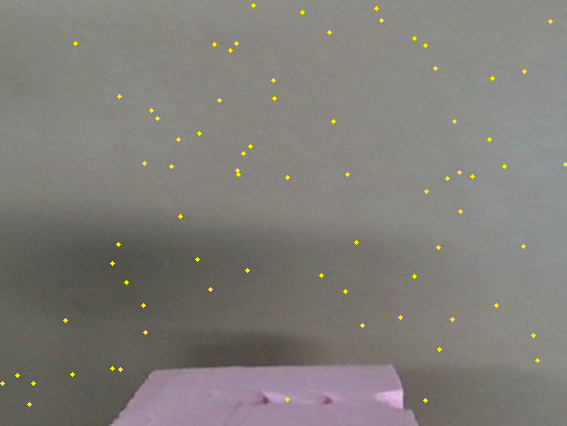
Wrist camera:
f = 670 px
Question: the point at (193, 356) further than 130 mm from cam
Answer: yes

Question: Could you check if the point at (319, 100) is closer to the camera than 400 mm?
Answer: yes

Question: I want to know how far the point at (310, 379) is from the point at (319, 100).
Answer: roughly 119 mm

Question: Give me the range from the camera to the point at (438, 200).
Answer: roughly 233 mm

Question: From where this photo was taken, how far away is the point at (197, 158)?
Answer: roughly 251 mm

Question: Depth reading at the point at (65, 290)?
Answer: roughly 261 mm

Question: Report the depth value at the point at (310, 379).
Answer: roughly 152 mm

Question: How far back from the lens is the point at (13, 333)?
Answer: roughly 266 mm

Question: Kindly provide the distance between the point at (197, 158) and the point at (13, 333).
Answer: roughly 103 mm

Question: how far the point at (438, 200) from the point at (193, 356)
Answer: roughly 107 mm

